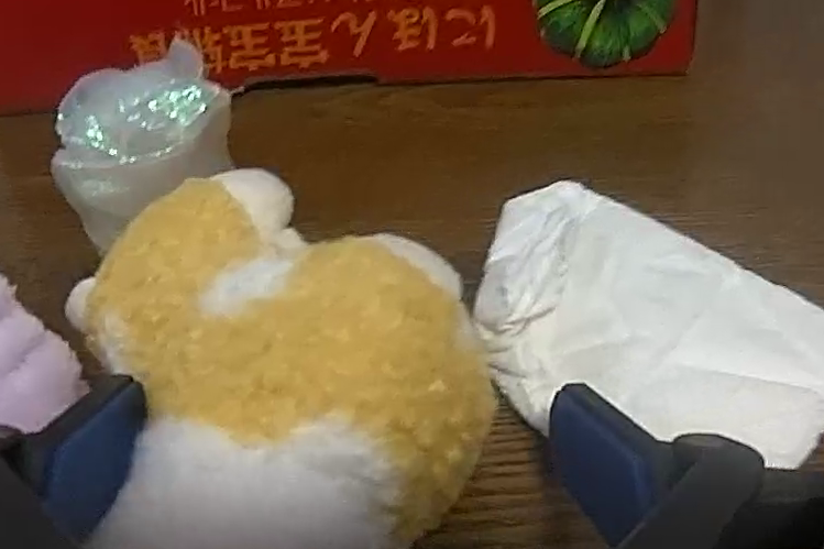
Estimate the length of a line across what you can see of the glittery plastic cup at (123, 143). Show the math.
True size ≈ 5.8 cm
Edges: (57, 187), (218, 83)
Size in the image = √((218 − 57)² + (187 − 83)²) = 192 px
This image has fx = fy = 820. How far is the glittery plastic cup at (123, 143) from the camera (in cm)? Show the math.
Depth = focal length × true size / size in the image = 820 × 5.8 / 192 = 24.8 cm
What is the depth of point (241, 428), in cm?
11.6
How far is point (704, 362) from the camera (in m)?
0.179
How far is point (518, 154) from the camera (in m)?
0.288
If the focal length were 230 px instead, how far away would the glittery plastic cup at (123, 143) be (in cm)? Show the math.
Depth = focal length × true size / size in the image = 230 × 5.8 / 192 = 6.9 cm
